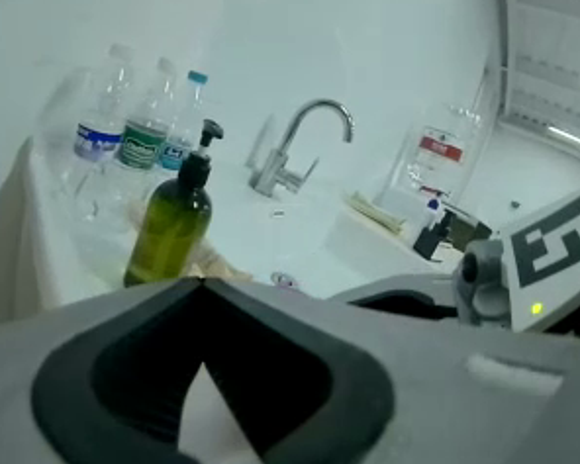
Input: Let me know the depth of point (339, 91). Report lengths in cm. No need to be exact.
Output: ~82 centimeters
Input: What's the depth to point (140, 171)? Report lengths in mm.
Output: ~381 millimeters
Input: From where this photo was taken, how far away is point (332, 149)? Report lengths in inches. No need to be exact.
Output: ~37 inches
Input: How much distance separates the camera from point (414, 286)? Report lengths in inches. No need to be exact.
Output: ~9 inches
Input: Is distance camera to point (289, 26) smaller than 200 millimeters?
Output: no
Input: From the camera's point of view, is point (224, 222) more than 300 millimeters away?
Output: yes
